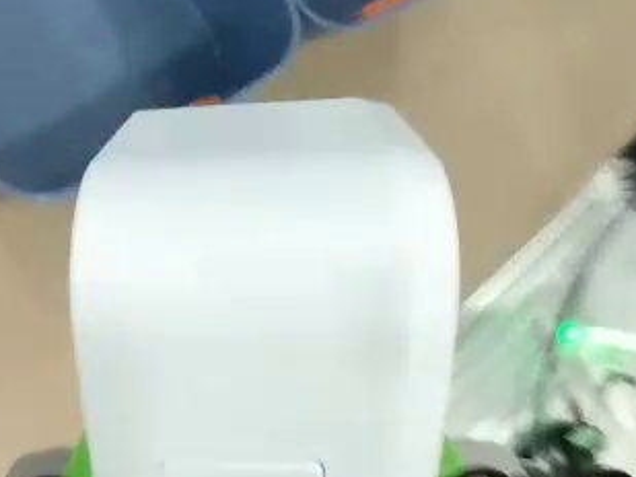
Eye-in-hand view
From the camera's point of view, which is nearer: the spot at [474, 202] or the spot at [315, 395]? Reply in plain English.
The nearer one is the spot at [315, 395].
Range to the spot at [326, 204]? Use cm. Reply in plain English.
Roughly 8.6 cm from the viewpoint.
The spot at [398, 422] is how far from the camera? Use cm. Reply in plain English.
Around 9.2 cm.
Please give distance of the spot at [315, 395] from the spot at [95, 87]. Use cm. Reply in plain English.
roughly 38.0 cm
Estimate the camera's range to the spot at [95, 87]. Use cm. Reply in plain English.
Approximately 42.8 cm.
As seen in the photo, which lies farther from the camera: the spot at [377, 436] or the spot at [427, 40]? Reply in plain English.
I'd go with the spot at [427, 40].
